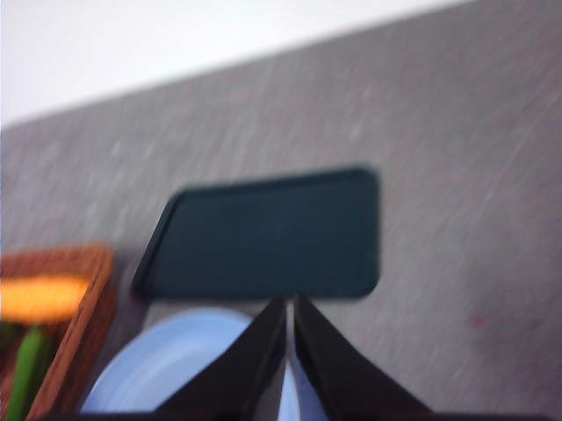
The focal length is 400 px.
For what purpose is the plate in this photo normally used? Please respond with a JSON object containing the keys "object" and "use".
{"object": "plate", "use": "serving or holding food"}
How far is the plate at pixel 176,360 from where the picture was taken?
0.368 m
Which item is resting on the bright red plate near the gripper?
The plate is light blue, not red.
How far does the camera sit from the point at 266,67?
0.662 m
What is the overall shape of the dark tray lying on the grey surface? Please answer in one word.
Rectangular
